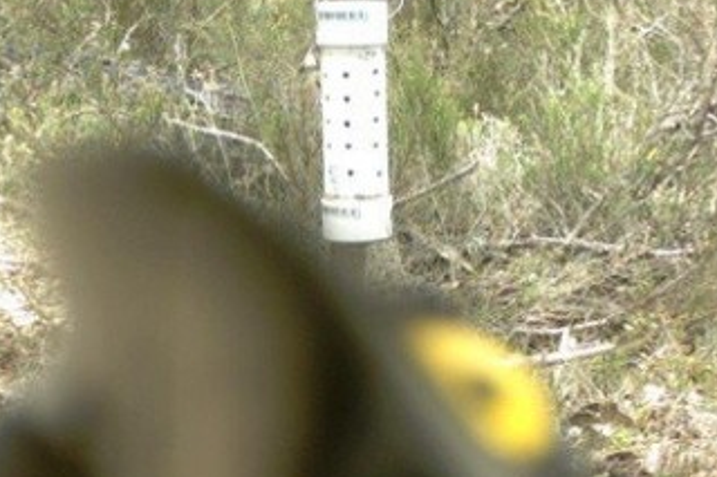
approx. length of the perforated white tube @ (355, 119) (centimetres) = 27.2
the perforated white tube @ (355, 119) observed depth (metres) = 2.162
